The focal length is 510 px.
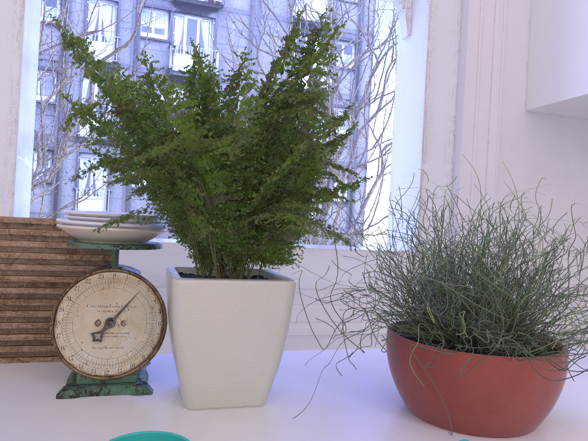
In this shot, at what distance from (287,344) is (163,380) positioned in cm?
55

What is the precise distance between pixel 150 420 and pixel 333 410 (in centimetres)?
24

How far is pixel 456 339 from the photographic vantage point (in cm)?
67

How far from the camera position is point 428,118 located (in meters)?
1.44

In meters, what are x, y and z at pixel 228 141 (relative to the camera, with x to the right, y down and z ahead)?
(-0.07, -0.09, 0.57)

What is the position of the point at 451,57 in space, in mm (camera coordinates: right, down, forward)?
(451, -469, 1462)

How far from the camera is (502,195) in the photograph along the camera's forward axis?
1476 millimetres

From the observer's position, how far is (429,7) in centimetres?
144

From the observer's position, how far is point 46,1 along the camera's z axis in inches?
163

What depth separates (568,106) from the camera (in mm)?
1423

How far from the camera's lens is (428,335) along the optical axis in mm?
666

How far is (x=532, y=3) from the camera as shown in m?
1.49

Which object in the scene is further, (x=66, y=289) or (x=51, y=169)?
(x=51, y=169)

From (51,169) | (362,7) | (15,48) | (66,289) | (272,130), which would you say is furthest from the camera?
(362,7)

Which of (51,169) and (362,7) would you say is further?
(362,7)

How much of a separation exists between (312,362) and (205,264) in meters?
0.34

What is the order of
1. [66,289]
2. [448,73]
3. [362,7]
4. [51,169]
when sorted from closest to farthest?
[66,289] < [448,73] < [51,169] < [362,7]

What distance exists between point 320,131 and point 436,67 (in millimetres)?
903

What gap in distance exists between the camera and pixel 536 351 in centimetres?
63

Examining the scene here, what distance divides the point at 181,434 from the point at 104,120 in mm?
384

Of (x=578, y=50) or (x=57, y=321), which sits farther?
(x=578, y=50)

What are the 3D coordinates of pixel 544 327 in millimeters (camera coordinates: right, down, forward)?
(317, 135, 644)

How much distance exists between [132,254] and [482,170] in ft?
3.20
